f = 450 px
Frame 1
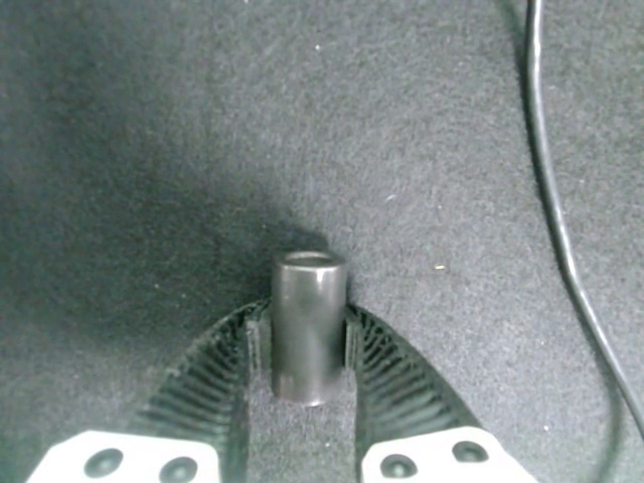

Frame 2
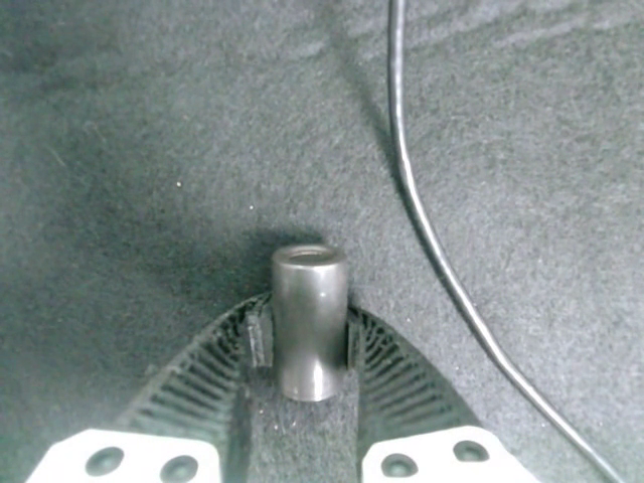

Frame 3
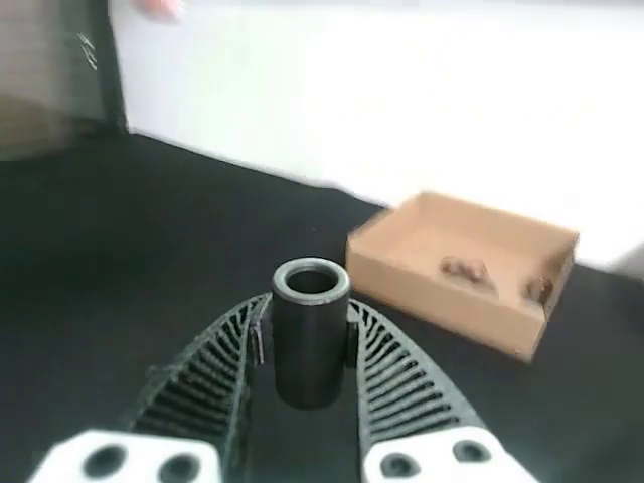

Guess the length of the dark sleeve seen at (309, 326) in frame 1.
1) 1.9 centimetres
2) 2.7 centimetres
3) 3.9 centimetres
3
